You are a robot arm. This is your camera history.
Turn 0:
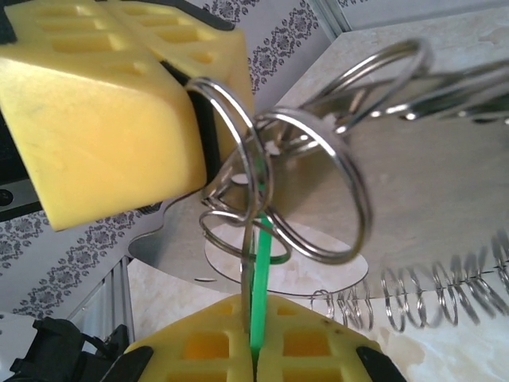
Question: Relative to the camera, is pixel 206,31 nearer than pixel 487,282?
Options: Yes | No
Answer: Yes

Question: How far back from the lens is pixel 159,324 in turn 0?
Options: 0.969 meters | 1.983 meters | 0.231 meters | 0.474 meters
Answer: 0.474 meters

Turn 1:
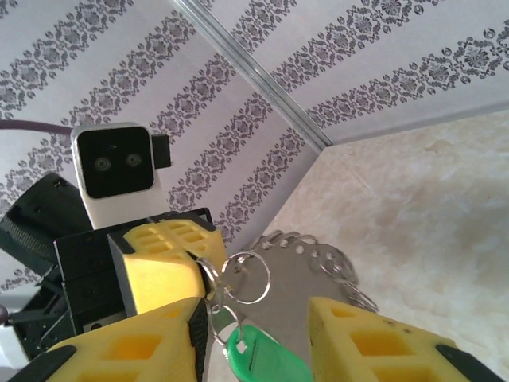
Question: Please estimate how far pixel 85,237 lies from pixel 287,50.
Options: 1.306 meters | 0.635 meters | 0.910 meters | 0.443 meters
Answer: 0.635 meters

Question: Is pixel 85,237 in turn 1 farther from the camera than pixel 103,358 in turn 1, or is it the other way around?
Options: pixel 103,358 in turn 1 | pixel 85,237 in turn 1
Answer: pixel 85,237 in turn 1

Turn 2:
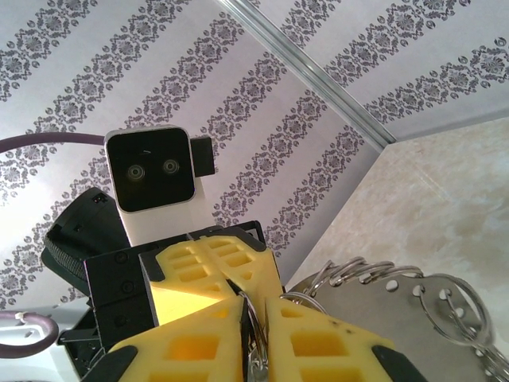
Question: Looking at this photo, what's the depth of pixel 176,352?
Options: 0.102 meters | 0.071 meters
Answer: 0.071 meters

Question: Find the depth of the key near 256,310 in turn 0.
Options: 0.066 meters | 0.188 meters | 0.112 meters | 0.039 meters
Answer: 0.066 meters

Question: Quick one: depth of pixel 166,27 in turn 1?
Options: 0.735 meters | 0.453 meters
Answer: 0.735 meters

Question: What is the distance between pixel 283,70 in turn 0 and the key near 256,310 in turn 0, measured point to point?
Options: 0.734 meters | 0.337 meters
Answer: 0.734 meters

